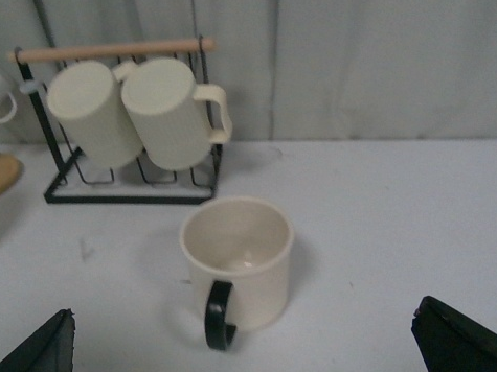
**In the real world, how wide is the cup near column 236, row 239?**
8.2cm

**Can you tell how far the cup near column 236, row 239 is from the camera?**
41.1cm

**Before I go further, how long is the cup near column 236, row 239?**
11.9cm

